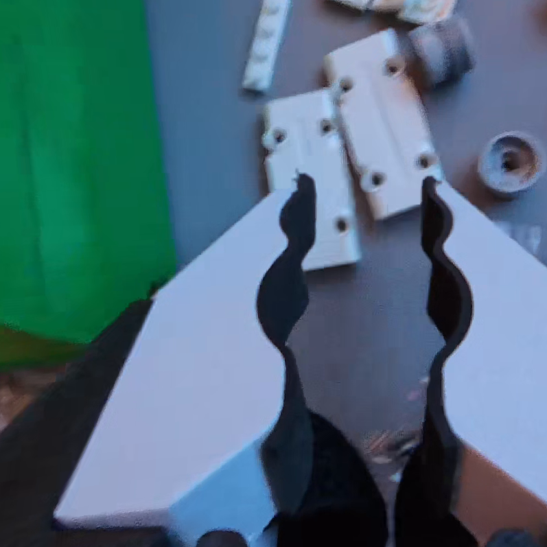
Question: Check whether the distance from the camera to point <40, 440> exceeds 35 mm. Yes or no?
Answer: Yes

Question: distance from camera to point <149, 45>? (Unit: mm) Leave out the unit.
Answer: 202

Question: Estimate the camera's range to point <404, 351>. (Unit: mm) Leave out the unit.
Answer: 174

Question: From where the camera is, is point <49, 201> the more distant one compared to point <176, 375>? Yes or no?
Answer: Yes

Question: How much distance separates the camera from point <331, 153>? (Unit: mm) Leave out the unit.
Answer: 175

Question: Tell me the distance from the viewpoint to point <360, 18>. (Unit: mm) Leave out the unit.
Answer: 178

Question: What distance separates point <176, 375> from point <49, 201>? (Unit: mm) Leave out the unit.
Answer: 62

